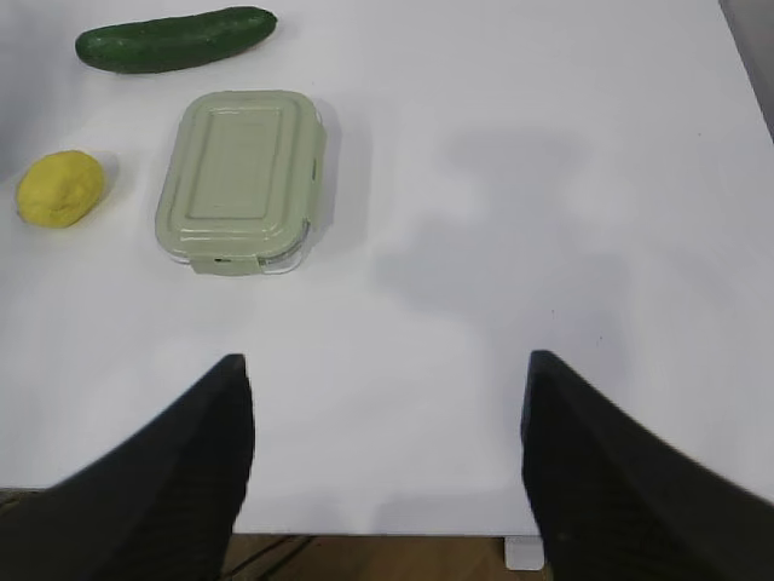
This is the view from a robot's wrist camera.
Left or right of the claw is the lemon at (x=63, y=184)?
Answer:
left
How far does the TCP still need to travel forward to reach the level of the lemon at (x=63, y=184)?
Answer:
32.8 centimeters
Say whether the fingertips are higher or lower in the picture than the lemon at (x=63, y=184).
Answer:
lower
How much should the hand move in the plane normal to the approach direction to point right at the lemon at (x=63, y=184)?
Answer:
22.7 centimeters to the left, 5.1 centimeters down
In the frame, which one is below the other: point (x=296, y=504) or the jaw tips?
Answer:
point (x=296, y=504)
